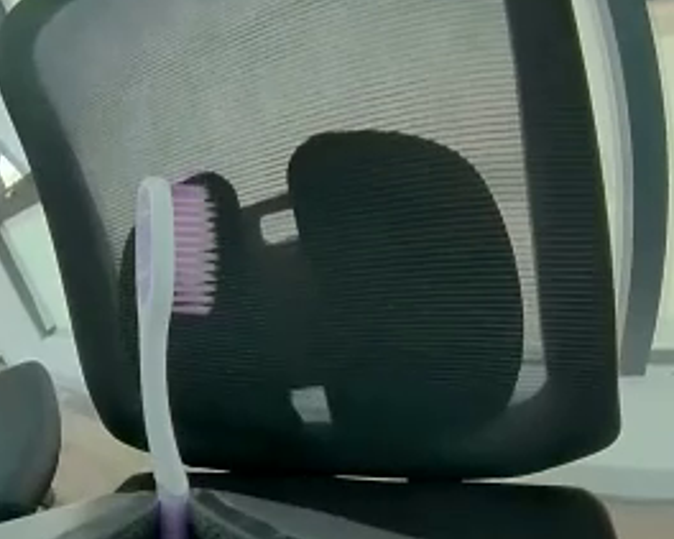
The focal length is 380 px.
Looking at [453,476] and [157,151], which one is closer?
[157,151]

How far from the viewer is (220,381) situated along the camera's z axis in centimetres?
32.3

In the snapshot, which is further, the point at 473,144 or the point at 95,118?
the point at 95,118

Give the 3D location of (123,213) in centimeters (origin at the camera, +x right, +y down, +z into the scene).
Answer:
(-18.6, -5.5, 30.8)

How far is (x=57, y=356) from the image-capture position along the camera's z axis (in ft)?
5.372

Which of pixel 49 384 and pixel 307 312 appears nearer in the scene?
pixel 307 312

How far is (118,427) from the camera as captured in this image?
1.132 feet

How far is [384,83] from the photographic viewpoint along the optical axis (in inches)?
10.13

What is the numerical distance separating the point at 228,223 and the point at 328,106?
110 mm

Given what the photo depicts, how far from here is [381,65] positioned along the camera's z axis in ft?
0.840

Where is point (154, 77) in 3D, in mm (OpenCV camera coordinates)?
(-143, -170, 288)

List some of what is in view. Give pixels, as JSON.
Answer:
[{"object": "toothbrush", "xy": [159, 409]}]

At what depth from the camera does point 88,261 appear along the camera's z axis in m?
0.319

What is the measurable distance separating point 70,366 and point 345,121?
6.143ft

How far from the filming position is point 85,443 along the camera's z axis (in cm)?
106.3

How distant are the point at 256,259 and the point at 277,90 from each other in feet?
0.407

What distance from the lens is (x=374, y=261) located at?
0.273 metres

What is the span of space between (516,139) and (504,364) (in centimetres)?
14.2
